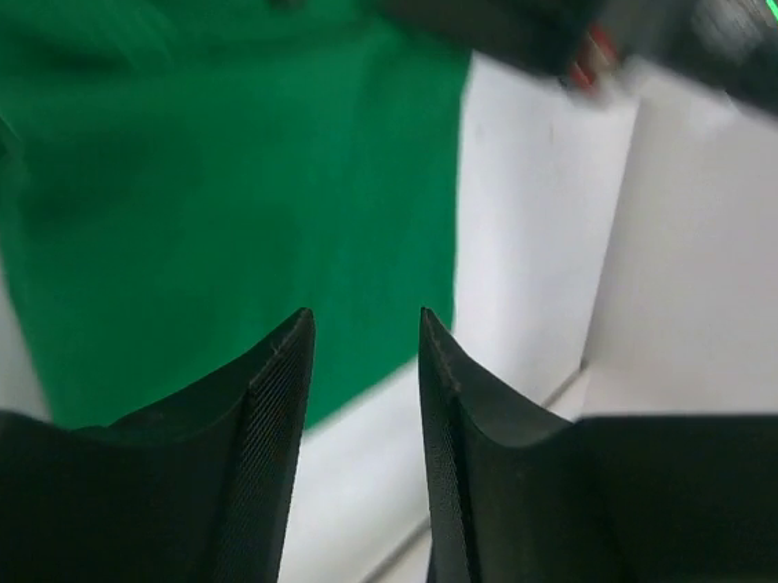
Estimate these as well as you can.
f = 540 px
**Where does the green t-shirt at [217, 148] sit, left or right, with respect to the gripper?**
left

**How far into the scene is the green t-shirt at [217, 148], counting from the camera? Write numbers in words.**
eight inches

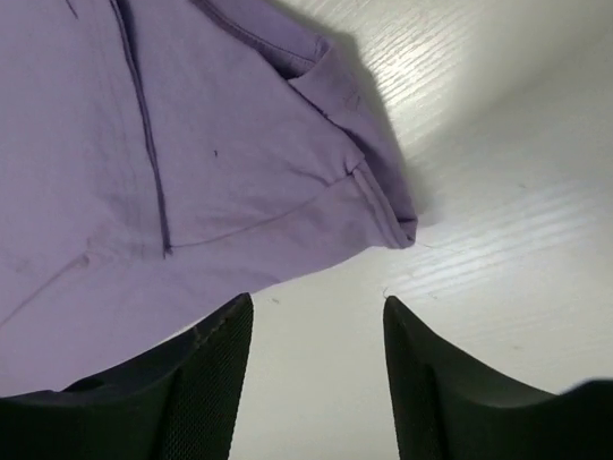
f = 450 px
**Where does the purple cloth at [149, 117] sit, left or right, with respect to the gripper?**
left

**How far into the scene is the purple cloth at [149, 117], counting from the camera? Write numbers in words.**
ten inches

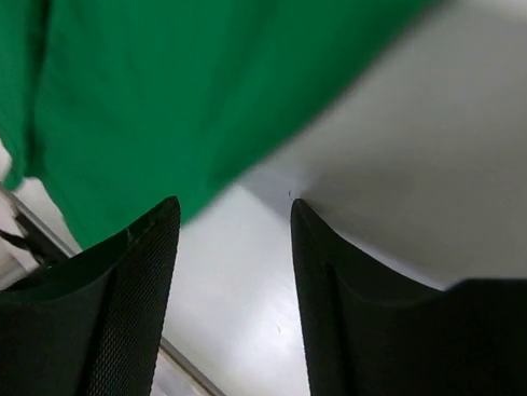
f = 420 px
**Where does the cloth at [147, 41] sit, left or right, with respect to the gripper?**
left

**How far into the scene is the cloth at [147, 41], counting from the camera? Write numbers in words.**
six inches

